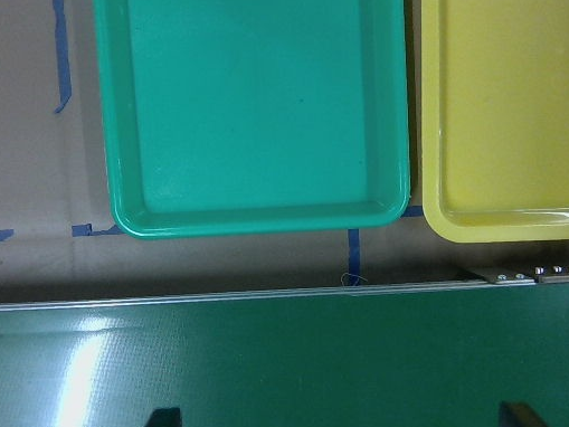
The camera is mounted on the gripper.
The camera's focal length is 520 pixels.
At what distance from the camera does the spot at 291,73 appear? Roughly is fine. Don't use digits.

Eighteen inches

At what distance from the camera does the spot at 37,379 appear? Roughly is fine. Don't use digits.

Sixteen inches

At what distance from the camera does the spot at 510,244 appear? Roughly is fine. Don't use digits.

Eighteen inches

At what distance from the camera does the spot at 113,358 appear? Roughly is fine. Don't use digits.

Sixteen inches

At what distance from the camera does the spot at 421,295 appear? Roughly is fine. Don't use digits.

Sixteen inches

At what distance from the camera does the spot at 409,334 appear? Roughly is fine. Don't use digits.

Sixteen inches

